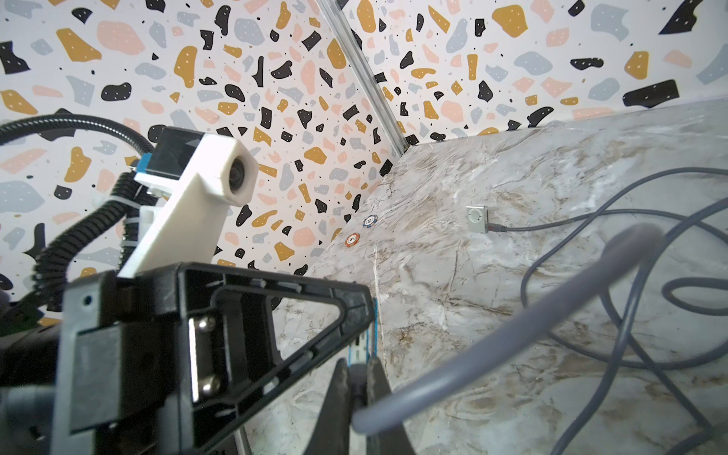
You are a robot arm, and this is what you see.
Which has more distance from the camera: pixel (x=243, y=182) or pixel (x=497, y=75)?

pixel (x=497, y=75)

Which is at a greater distance from the camera, pixel (x=542, y=60) or pixel (x=236, y=260)?

pixel (x=236, y=260)

how far away is pixel (x=582, y=101) from the camera in this shot
In centimetres, please.

45.8

